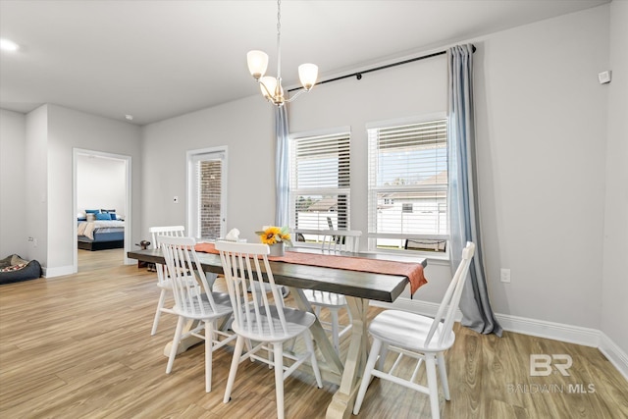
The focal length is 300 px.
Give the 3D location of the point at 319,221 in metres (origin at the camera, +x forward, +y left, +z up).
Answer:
(3.95, -0.07, -0.16)

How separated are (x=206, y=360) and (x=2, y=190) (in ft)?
18.6

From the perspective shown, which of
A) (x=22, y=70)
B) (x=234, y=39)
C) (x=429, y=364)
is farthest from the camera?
(x=22, y=70)

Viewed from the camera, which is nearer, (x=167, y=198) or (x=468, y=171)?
(x=468, y=171)

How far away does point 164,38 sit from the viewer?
2.94 metres

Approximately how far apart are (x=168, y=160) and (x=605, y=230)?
6147 millimetres

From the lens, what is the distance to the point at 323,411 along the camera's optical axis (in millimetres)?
1720

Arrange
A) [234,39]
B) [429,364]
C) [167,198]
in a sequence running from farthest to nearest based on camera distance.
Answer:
[167,198]
[234,39]
[429,364]

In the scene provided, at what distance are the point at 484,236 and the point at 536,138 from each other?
3.22 ft

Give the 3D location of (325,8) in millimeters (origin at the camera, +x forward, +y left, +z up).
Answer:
(2520, -95, 1690)

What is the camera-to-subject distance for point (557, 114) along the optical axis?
2.59 metres

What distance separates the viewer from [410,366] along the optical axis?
7.25ft

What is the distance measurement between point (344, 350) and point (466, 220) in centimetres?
164

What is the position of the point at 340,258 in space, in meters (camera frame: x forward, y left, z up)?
(2.24, -0.20, -0.37)

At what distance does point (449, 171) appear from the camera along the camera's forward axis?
2.95m

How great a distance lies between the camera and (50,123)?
4.81m

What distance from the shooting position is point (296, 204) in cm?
416

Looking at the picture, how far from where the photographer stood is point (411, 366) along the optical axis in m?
2.21

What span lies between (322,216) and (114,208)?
8.65 m

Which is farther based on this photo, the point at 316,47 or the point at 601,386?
the point at 316,47

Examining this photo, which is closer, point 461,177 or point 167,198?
point 461,177

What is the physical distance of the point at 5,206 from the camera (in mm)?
5074

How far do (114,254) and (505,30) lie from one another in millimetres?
8085
